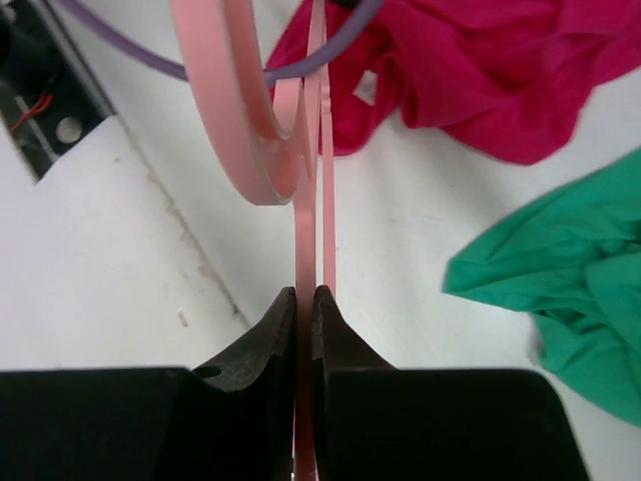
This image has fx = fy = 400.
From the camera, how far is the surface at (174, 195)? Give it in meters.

Close to 0.417 meters.

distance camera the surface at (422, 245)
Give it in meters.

It's roughly 0.366 meters from the lens.

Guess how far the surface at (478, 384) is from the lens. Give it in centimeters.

Around 3.3 centimeters.

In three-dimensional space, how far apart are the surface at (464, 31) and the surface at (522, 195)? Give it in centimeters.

15.0 centimeters

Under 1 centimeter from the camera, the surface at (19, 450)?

no

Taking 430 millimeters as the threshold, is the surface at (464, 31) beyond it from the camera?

no

